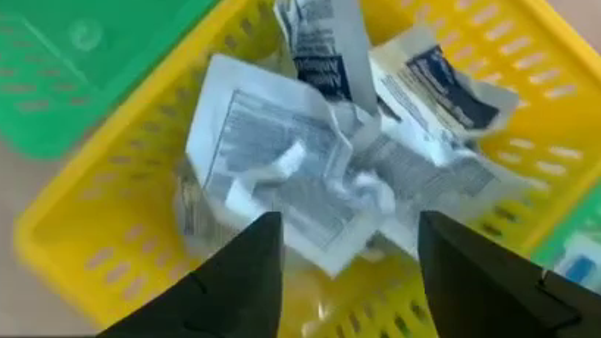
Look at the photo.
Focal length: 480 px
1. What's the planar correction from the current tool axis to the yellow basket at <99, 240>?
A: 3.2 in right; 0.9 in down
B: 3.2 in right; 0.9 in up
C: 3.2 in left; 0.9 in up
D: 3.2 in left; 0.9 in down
D: 3.2 in left; 0.9 in down
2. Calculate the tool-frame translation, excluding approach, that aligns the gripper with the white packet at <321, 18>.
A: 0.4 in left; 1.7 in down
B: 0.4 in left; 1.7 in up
B: 0.4 in left; 1.7 in up
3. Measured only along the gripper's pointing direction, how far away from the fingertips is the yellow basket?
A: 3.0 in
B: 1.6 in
B: 1.6 in
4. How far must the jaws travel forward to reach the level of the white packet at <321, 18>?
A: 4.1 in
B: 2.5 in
B: 2.5 in
